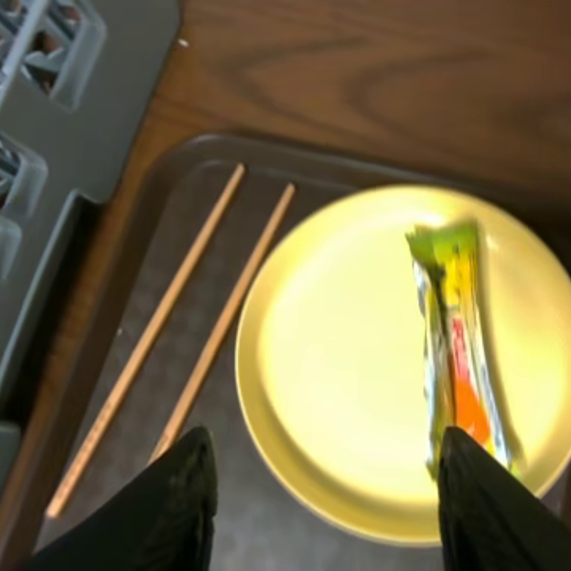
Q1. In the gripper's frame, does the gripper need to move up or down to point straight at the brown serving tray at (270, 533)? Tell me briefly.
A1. You'd move down.

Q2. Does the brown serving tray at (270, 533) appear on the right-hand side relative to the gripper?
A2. No

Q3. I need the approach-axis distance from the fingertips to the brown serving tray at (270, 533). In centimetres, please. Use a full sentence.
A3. Depth-wise, along the approach, the brown serving tray at (270, 533) lies in front of the fingers by 12.8 centimetres.

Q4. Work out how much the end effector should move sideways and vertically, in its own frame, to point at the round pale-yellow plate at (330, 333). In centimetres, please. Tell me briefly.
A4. You'd move 0.5 centimetres right and 7.9 centimetres down.

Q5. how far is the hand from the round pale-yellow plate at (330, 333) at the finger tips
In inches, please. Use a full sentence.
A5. The distance from the fingertips to the round pale-yellow plate at (330, 333) is 8.0 inches.

